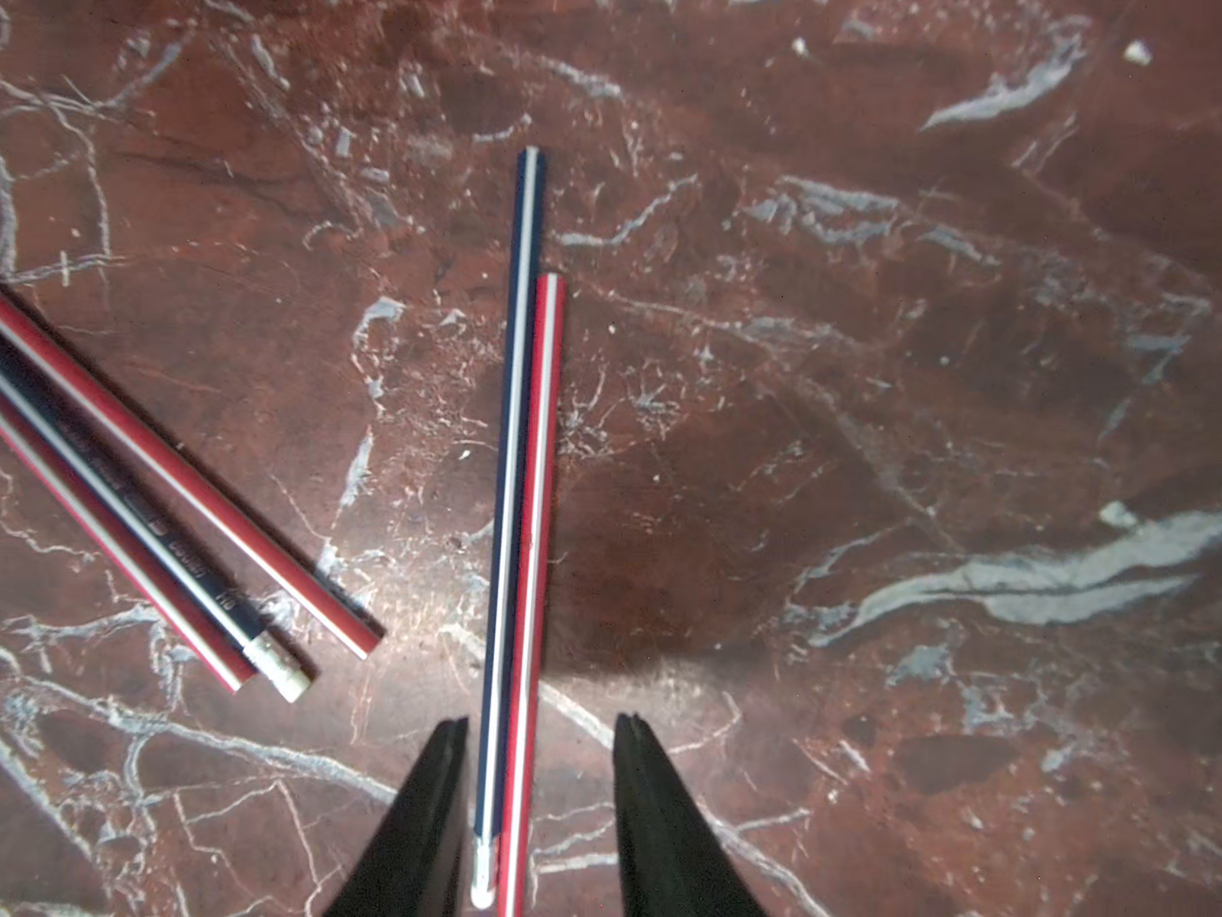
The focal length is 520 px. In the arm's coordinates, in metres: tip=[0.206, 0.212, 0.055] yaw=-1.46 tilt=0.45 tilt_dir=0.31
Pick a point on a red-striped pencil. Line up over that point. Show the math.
Red-striped pencil: at (554, 291)
Going straight down, the gripper lands at: (557, 645)
Error right in the picture ≈ -0.002 m
Error up in the picture ≈ 0.088 m
Picture right, in the arm's axes = (cos(yaw), sin(yaw)) = (cos(-1.46), sin(-1.46)) = (0.111, -0.994)
Picture up, in the arm's axes = (-sin(yaw), cos(yaw)) = (0.994, 0.111)
Move = error right × picture right + error up × picture up = -0.002 × (0.111, -0.994) + 0.088 × (0.994, 0.111) = (0.087, 0.012) m
New position = tip + move = (0.206, 0.212) + (0.087, 0.012) = (0.293, 0.224) m
Length of the move = √(0.087² + 0.012²) = 0.088 m
Lined up already (within 0.02 m)? 0.088 ≥ 0.02, so no
